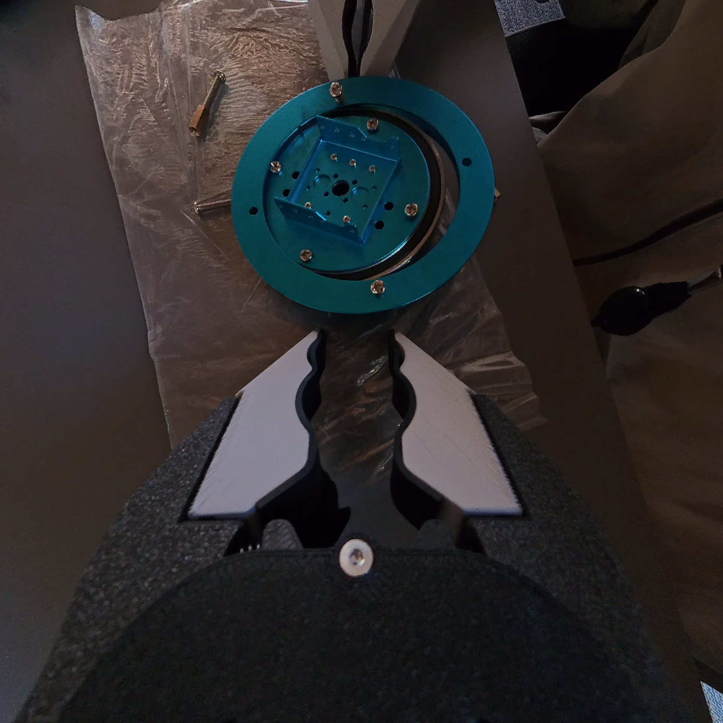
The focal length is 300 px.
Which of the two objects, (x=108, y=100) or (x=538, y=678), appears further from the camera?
(x=108, y=100)

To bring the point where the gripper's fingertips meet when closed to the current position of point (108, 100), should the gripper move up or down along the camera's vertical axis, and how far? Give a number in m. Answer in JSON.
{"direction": "up", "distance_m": 0.134}

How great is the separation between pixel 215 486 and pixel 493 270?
0.165 metres

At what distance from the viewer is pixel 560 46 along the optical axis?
301 millimetres

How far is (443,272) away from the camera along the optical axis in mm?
128

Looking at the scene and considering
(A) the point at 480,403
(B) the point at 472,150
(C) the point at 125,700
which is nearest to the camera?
(C) the point at 125,700

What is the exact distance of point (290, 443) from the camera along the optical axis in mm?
77

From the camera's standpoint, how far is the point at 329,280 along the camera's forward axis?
0.132 metres

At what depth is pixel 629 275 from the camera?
228 mm

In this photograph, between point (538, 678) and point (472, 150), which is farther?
point (472, 150)

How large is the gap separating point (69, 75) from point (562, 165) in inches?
13.36

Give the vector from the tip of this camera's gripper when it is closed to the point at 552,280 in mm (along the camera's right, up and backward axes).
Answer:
(106, 31, -16)

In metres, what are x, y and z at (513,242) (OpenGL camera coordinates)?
(0.086, 0.067, -0.171)

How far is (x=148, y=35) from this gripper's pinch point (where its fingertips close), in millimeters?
224

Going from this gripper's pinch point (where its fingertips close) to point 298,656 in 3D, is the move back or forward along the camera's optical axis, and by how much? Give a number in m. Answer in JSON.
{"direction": "back", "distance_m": 0.111}

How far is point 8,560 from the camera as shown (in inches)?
5.14

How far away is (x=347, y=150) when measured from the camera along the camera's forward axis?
0.142 metres

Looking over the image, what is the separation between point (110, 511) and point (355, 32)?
28.9cm

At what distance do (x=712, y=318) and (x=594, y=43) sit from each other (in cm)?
30.8

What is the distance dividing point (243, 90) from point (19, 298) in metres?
0.166

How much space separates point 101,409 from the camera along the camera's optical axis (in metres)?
0.144

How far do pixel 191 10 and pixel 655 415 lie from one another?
1.243 ft

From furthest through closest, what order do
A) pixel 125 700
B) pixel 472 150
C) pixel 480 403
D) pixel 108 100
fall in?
pixel 108 100
pixel 472 150
pixel 480 403
pixel 125 700

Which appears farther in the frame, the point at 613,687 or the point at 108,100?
the point at 108,100

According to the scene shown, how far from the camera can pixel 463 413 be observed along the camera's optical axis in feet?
0.284

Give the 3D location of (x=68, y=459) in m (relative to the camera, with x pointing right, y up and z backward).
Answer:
(-0.134, -0.045, -0.139)

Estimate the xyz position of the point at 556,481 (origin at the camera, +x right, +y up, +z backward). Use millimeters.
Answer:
(44, -27, -68)
